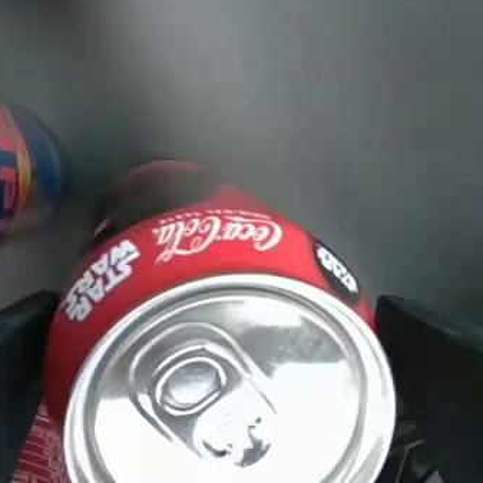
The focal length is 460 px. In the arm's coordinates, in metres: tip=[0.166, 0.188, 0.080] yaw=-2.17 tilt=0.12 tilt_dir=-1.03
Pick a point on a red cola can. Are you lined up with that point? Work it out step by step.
Red cola can: pixel (217, 354)
Where the gripper would land: (219, 307)
Error right in the picture ~ -0.005 m
Error up in the picture ~ 0.006 m, after correcting for the viewing angle (in raw pixels, the point is below the landing spot)
Picture right, in the arm's axes = (cos(yaw), sin(yaw)) = (cos(-2.17), sin(-2.17)) = (-0.564, -0.826)
Picture up, in the arm's axes = (-sin(yaw), cos(yaw)) = (0.826, -0.564)
Move = error right * picture right + error up * picture up = -0.005 * (-0.564, -0.826) + 0.006 * (0.826, -0.564) = (0.008, 0.001) m
New position = tip + move = (0.166, 0.188) + (0.008, 0.001) = (0.174, 0.189) m
Length of the move = sqrt(0.008**2 + 0.001**2) = 0.008 m
Lined up (within 0.02 m)? 0.008 < 0.02, so yes
